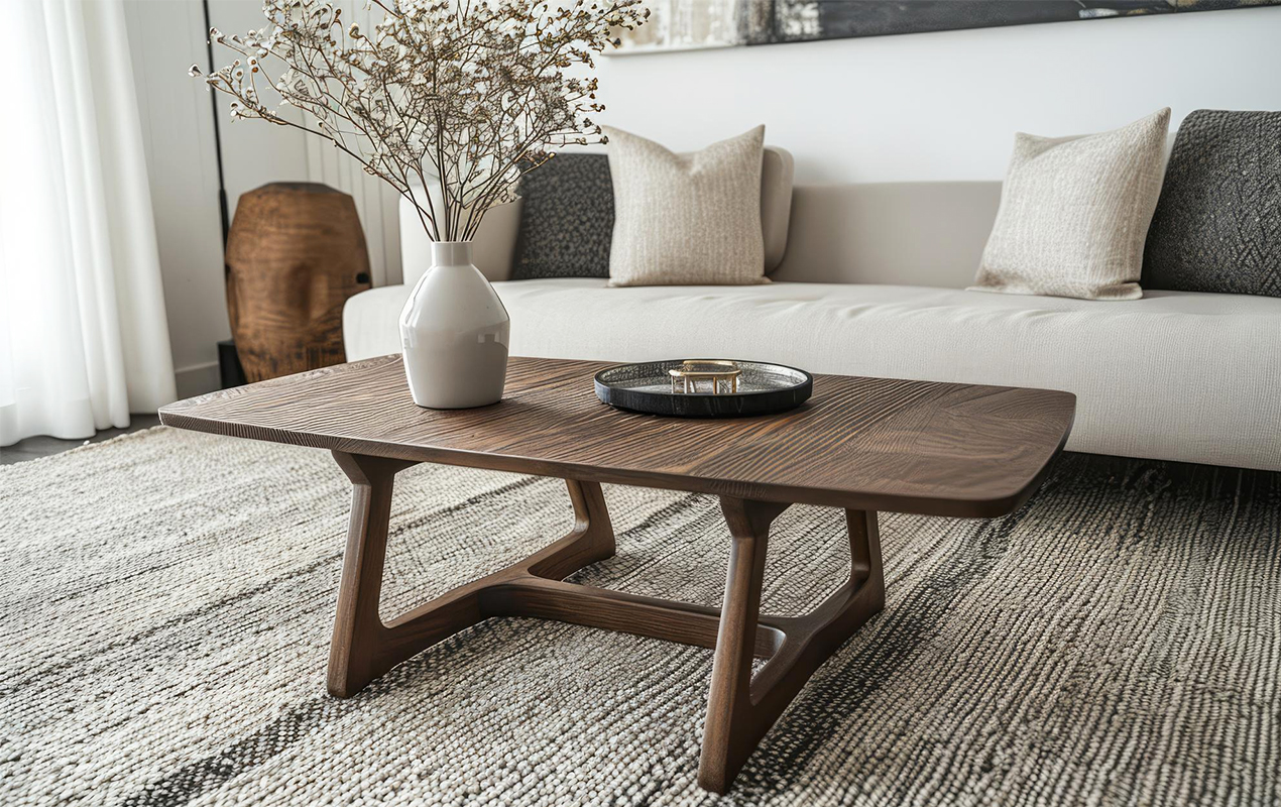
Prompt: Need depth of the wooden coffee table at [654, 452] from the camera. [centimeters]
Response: approximately 181.1 cm

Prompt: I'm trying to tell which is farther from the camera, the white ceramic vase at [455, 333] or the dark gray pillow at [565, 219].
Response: the dark gray pillow

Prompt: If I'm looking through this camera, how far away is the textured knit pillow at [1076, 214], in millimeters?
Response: approximately 3222 mm

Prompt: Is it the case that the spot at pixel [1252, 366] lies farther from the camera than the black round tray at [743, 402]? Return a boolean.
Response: true

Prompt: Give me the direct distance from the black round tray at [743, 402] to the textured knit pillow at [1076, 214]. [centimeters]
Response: approximately 153.4 cm

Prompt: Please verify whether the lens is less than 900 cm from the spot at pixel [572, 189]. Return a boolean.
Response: true

